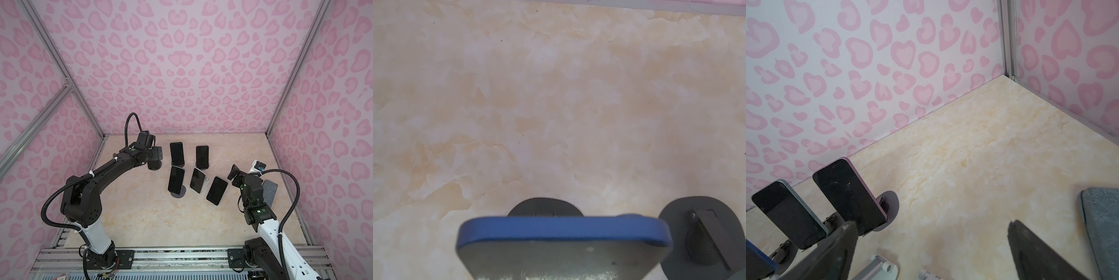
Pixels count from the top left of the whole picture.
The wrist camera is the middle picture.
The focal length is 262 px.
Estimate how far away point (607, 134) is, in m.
0.263
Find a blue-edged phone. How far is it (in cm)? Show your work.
Position in the image: (558, 267)
Endpoints: (467, 269), (653, 266)
Size in pixels = sqrt((653 - 467)**2 + (269 - 266)**2) = 186 px
Real size ~ 6.7 cm
Distance = focal length * real size / size in pixels = 262 * 6.7 / 186 = 9.4 cm
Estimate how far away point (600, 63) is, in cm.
28.4
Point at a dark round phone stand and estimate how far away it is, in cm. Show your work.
Position in the image: (543, 207)
Endpoints: (514, 207), (576, 207)
Size in pixels = 576 - 514 = 62 px
Real size ~ 5.7 cm
Distance = focal length * real size / size in pixels = 262 * 5.7 / 62 = 24.1 cm
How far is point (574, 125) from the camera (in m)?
0.265
